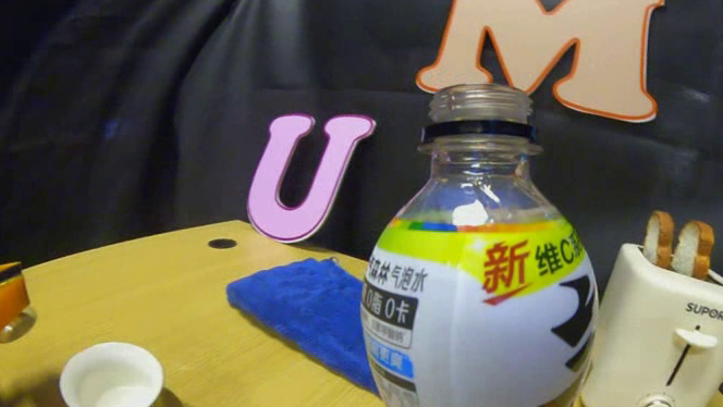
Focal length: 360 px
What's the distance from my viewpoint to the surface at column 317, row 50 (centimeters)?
76.9 cm
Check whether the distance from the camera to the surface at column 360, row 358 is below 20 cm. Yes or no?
no
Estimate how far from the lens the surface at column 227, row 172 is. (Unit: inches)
37.1 in
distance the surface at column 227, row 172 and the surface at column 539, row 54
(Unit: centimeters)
81.5 cm
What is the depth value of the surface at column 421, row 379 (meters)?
0.062 m
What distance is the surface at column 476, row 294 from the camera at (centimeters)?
5.8 cm
